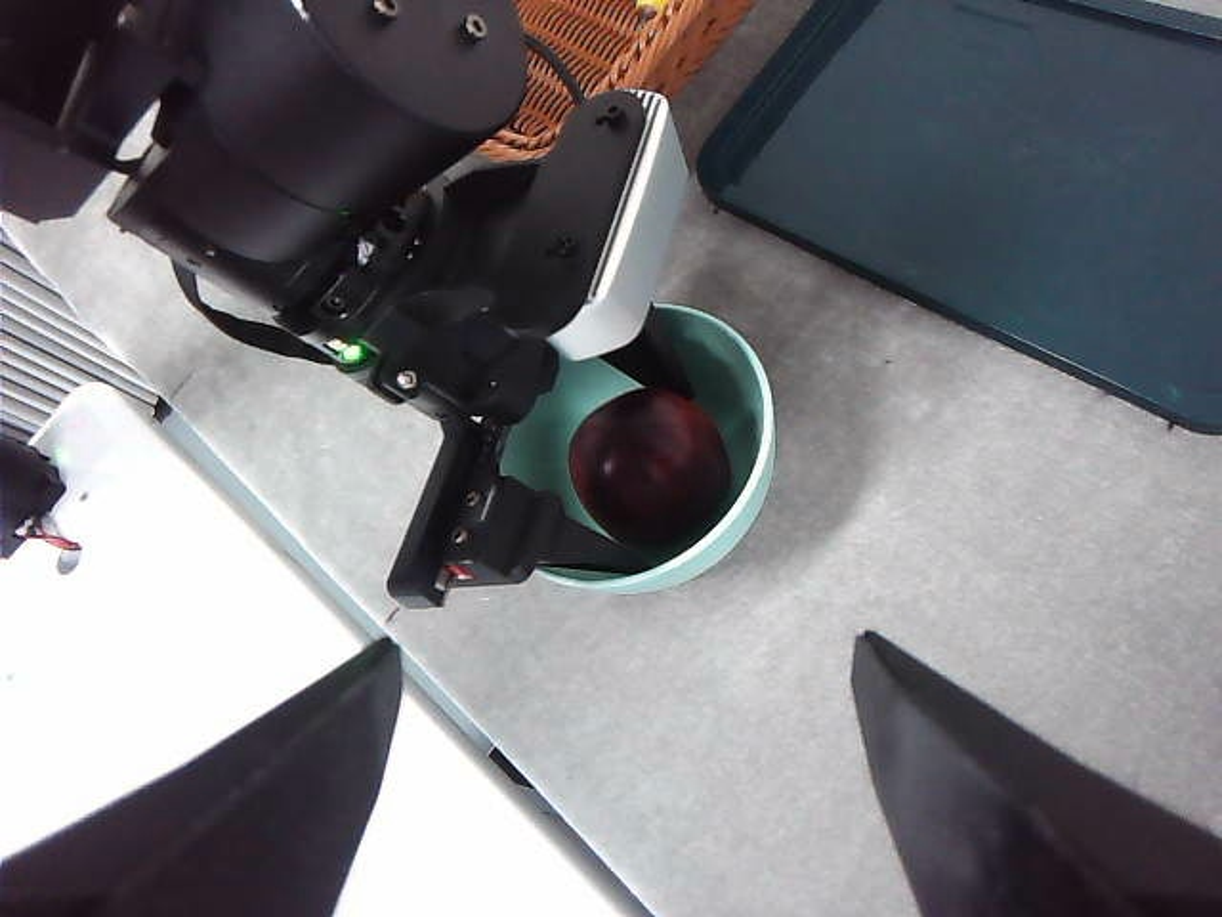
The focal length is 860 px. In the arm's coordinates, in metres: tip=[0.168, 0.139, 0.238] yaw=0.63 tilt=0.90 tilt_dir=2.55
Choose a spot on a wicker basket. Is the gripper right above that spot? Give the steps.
Wicker basket: pixel (604, 42)
Going straight down, the gripper lands at: (864, 795)
Error right in the image ~ -0.092 m
Error up in the image ~ 0.381 m
Image right, in the arm's axes = (cos(yaw), sin(yaw)) = (cos(0.63), sin(0.63)) = (0.808, 0.589)
Image up, in the arm's axes = (-sin(yaw), cos(yaw)) = (-0.589, 0.808)
Move = error right * image right + error up * image up = -0.092 * (0.808, 0.589) + 0.381 * (-0.589, 0.808) = (-0.299, 0.254) m
Goal = tip + move = (0.168, 0.139) + (-0.299, 0.254) = (-0.131, 0.393) m
Length of the move = sqrt((-0.299)**2 + 0.254**2) = 0.392 m
Lined up (within 0.02 m)? 0.392 >= 0.02, so no
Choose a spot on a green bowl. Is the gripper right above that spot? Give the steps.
Green bowl: pixel (722, 367)
Going straight down, the gripper lands at: (864, 795)
Error right in the image ~ -0.029 m
Error up in the image ~ 0.151 m
Image right, in the arm's axes = (cos(yaw), sin(yaw)) = (cos(0.63), sin(0.63)) = (0.808, 0.589)
Image up, in the arm's axes = (-sin(yaw), cos(yaw)) = (-0.589, 0.808)
Move = error right * image right + error up * image up = -0.029 * (0.808, 0.589) + 0.151 * (-0.589, 0.808) = (-0.112, 0.105) m
Goal = tip + move = (0.168, 0.139) + (-0.112, 0.105) = (0.056, 0.244) m
Length of the move = sqrt((-0.112)**2 + 0.105**2) = 0.154 m
Lined up (within 0.02 m)? 0.154 >= 0.02, so no
